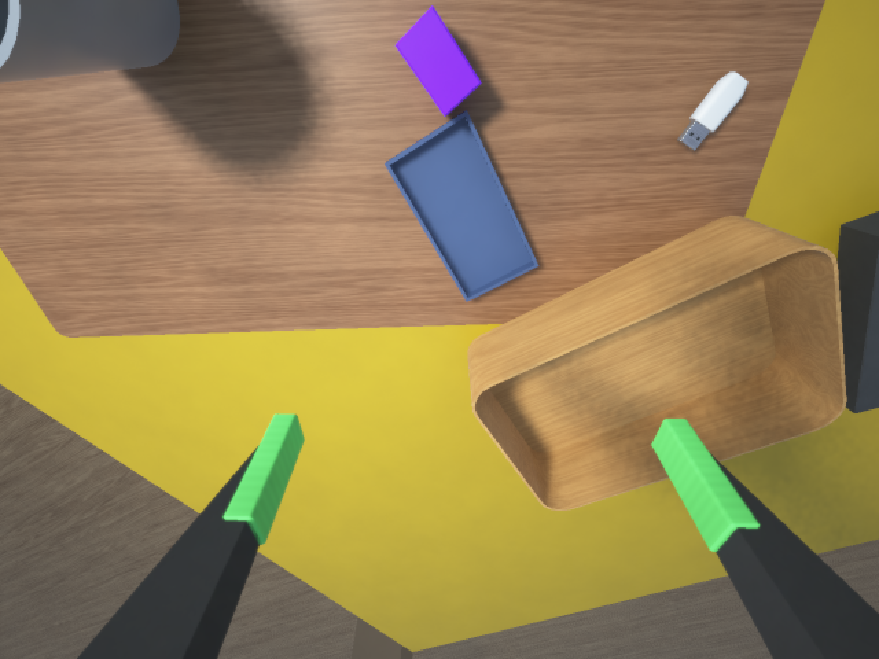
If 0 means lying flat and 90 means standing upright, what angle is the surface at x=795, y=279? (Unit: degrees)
90
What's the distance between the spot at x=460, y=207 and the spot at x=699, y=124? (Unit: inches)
5.9
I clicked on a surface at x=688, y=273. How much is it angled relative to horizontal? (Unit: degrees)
90
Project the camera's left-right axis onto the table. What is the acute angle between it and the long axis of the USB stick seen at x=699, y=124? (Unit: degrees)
62
